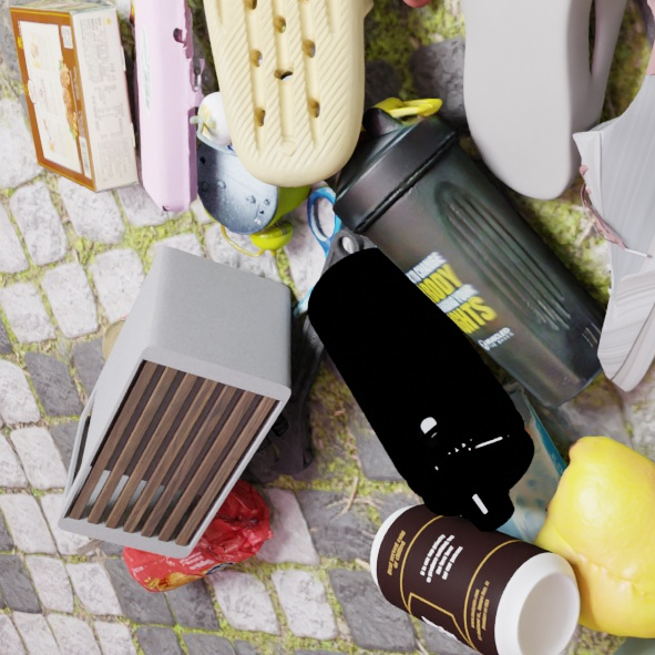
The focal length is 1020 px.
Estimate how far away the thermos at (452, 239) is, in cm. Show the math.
Edges: (356, 147), (600, 367)
Physical span parallel to the image plane ≈ 21.3 cm
Span in pixels = √((600 − 356)² + (367 − 147)²) = 329 px
Distance from the camera = focal length × physical span ÷ span in pixels = 1020 × 21.3 ÷ 329 = 66.0 cm
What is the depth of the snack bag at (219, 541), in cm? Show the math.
Edges: (136, 581), (267, 506)
Physical span parallel to the image plane ≈ 14.3 cm
Span in pixels = √((267 − 136)² + (581 − 506)²) = 151 px
Distance from the camera = focal length × physical span ÷ span in pixels = 1020 × 14.3 ÷ 151 = 96.6 cm
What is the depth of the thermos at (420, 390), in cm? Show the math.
Edges: (329, 266), (509, 519)
Physical span parallel to the image plane ≈ 20.7 cm
Span in pixels = √((509 − 329)² + (519 − 266)²) = 310 px
Distance from the camera = focal length × physical span ÷ span in pixels = 1020 × 20.7 ÷ 310 = 68.1 cm
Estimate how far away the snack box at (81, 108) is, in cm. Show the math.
Edges: (63, 3), (94, 191)
Physical span parallel to the image plane ≈ 15.9 cm
Span in pixels = √((94 − 63)² + (191 − 3)²) = 191 px
Distance from the camera = focal length × physical span ÷ span in pixels = 1020 × 15.9 ÷ 191 = 84.9 cm
